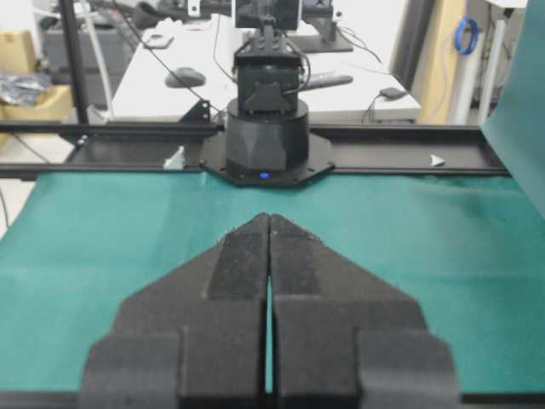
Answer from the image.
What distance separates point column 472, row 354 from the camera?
51.8cm
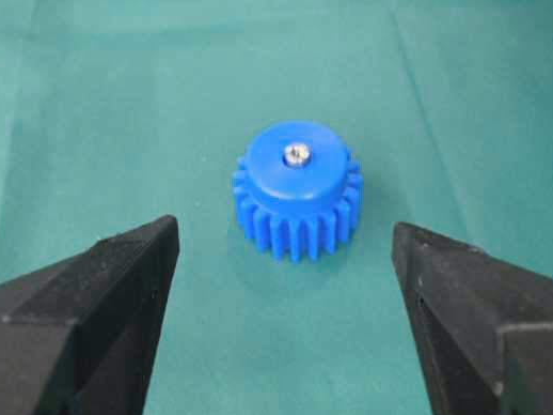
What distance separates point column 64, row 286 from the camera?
10.6cm
